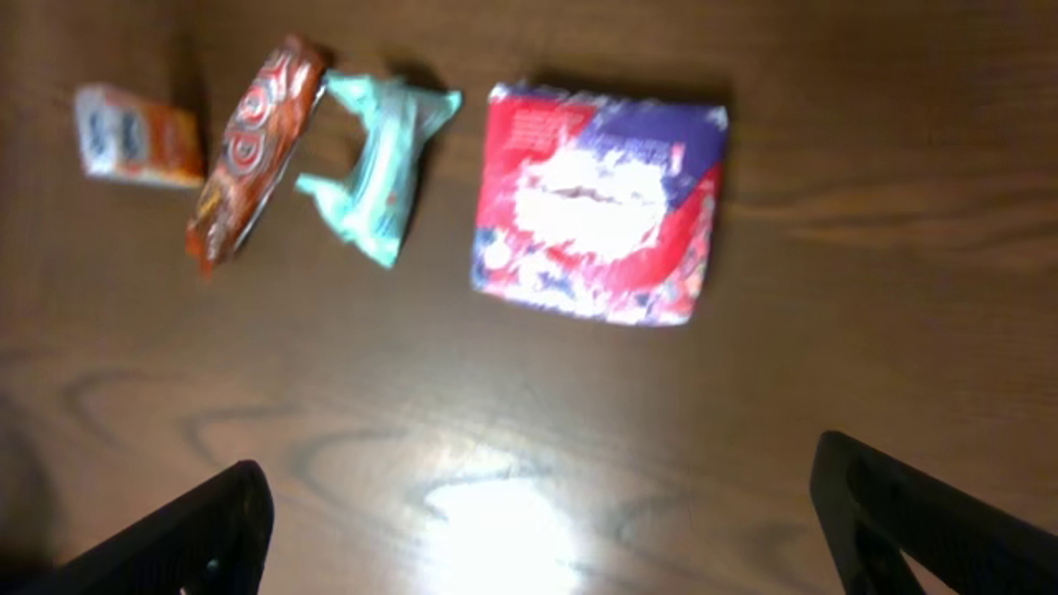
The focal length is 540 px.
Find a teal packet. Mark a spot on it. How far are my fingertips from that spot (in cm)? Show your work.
Where the fingertips would meet: pixel (523, 492), depth ≈ 9.5 cm
Teal packet: pixel (361, 200), depth ≈ 32.8 cm
Ahead = object depth − fingertip depth = 32.8 − 9.5 = 23.3 cm
Right of the fingertips ≈ -10.0 cm
Down from the fingertips ≈ -9.3 cm
Distance = √(ahead² + right² + down²) = √(23.3² + (-10.0)² + (-9.3)²) = 27.0 cm
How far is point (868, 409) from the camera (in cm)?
32.9
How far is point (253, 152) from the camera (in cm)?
37.0
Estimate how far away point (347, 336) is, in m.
0.386
